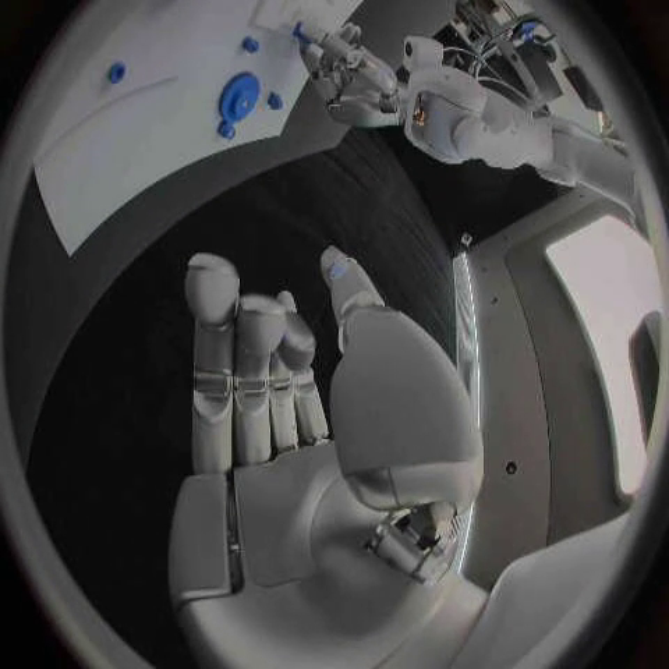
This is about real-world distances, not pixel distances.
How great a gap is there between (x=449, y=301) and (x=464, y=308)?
0.23 m

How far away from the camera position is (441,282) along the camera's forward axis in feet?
5.89

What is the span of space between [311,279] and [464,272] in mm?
2475

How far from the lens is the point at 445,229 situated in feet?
7.73

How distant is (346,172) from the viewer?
3.823 feet

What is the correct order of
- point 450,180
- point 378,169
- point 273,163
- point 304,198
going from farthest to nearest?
1. point 450,180
2. point 378,169
3. point 304,198
4. point 273,163

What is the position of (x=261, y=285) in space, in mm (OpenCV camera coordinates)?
(-242, -143, 635)

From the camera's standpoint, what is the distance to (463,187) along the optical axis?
1.85 meters

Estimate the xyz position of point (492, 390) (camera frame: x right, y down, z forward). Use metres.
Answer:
(1.376, 0.380, 1.187)

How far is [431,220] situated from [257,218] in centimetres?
251.0

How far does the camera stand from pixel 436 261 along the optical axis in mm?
1881

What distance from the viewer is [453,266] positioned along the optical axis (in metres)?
2.38

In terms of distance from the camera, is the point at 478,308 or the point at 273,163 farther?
the point at 478,308

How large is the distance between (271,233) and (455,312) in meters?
2.07

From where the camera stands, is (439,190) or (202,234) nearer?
(202,234)

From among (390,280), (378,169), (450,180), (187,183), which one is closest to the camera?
(187,183)

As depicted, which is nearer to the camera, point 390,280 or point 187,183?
point 187,183

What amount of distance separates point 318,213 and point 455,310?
185.7 cm

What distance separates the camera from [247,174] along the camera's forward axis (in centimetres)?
32.7

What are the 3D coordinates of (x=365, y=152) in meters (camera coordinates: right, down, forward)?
(0.367, -1.455, 1.508)

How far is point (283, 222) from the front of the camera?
74.3cm

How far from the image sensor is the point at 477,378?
4.367ft

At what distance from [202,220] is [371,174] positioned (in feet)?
4.76
